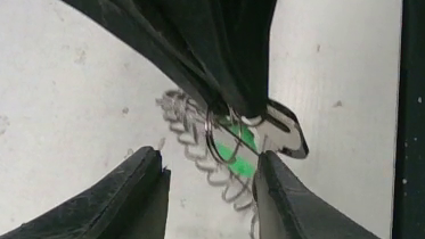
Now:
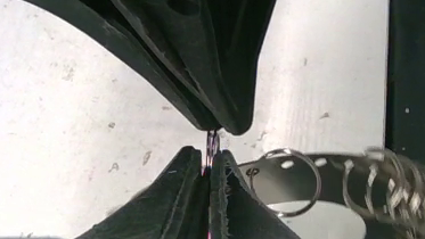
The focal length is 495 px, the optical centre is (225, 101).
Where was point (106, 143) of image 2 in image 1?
[120, 129]
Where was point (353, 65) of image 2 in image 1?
[366, 52]
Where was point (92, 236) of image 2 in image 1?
on the gripper
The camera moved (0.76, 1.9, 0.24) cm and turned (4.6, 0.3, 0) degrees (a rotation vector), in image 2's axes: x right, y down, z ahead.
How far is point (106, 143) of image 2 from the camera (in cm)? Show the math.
In image 1: (120, 129)
Lens distortion: small
Without the rotation = (120, 129) rotated by (-4.6, -0.3, 0) degrees = (116, 169)
Shift in y = 169 - 143 = 26 px
Pixels from centre = 169 - 101 = 68 px
Depth = (focal length · move down - pixels from centre · move ahead) / shift = (495 · 1.9 - 68 · 0.24) / 26 = (940.5 - 16.32) / 26 = 924.18 / 26 = 35.5 cm
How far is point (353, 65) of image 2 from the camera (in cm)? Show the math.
In image 1: (366, 52)
Lens distortion: small
Without the rotation = (366, 52) rotated by (-4.6, -0.3, 0) degrees = (363, 92)
Shift in y = 92 - 65 = 27 px
Pixels from centre = 92 - 101 = -9 px
Depth = (focal length · move down - pixels from centre · move ahead) / shift = (495 · 1.9 - (-9) · 0.24) / 27 = (940.5 - (-2.16)) / 27 = 942.66 / 27 = 34.9 cm
